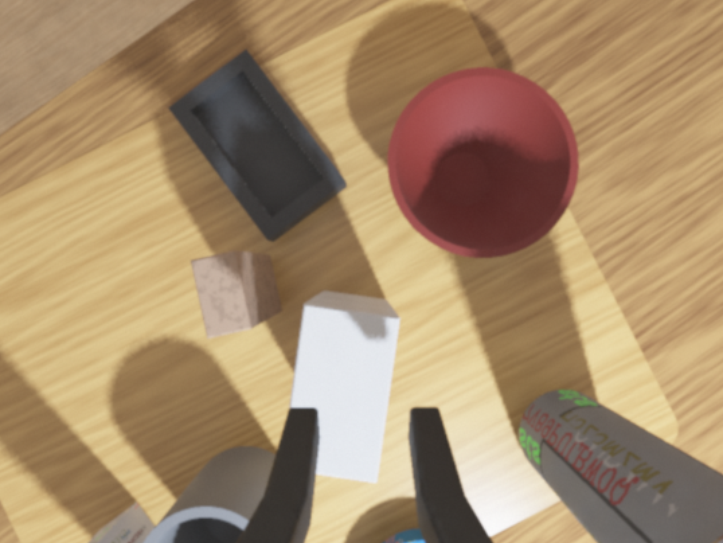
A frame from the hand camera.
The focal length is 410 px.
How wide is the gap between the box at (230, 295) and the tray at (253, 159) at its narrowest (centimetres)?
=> 0.8
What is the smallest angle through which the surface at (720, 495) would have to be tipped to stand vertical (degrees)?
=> 0
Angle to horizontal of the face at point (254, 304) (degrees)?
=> 90
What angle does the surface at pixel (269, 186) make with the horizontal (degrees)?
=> 0
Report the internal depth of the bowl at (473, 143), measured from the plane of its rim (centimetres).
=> 4.0
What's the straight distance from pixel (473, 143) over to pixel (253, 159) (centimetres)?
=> 12.9
